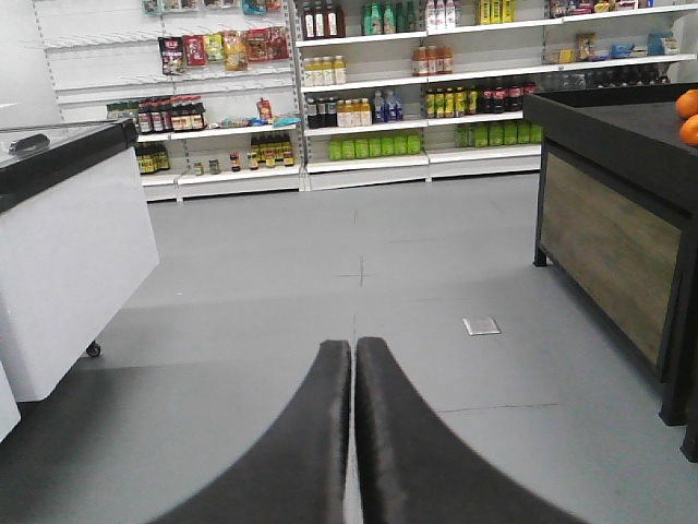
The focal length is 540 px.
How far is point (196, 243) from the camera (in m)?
3.094
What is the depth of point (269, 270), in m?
2.638
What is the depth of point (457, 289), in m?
2.278
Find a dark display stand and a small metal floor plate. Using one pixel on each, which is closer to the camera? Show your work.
Dark display stand: at (610, 239), depth ≈ 167.7 cm
Small metal floor plate: at (479, 325), depth ≈ 198.8 cm
Depths: 167.7 < 198.8
Closer to the camera: dark display stand
